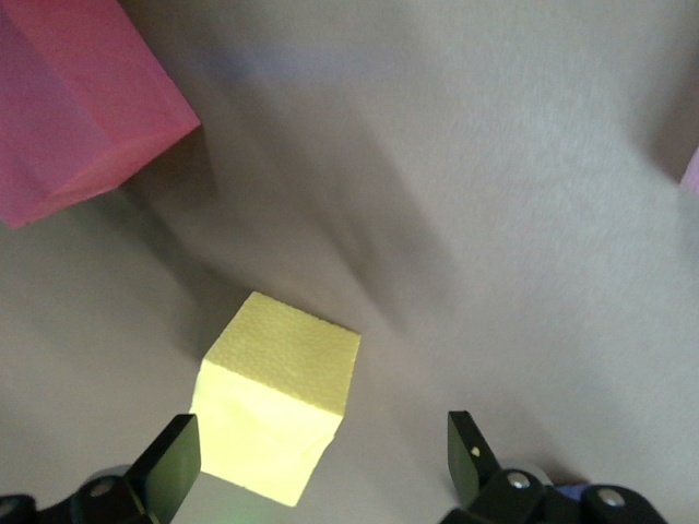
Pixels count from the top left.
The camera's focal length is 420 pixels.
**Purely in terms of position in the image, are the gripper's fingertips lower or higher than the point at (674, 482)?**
higher

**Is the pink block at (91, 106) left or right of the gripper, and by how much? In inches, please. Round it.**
left 3 inches

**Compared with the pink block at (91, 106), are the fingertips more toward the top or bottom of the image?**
bottom

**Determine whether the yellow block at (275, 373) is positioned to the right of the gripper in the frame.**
nope

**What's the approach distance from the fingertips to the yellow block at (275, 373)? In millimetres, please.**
12 millimetres

